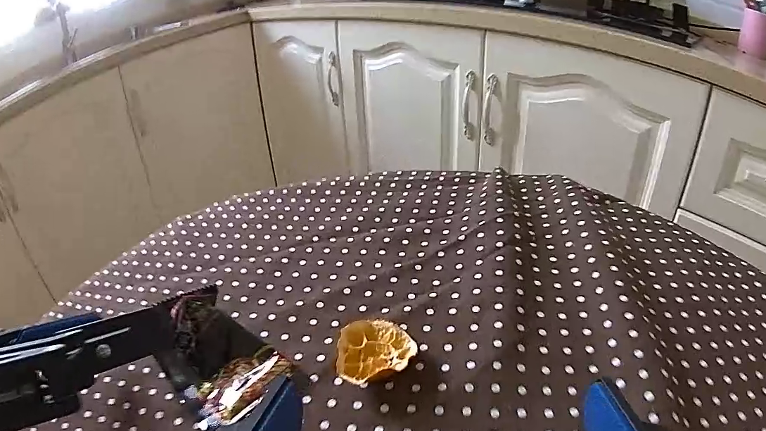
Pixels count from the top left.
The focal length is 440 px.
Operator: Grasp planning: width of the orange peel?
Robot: 1.4 inches
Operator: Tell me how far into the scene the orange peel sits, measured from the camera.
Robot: 7.6 inches
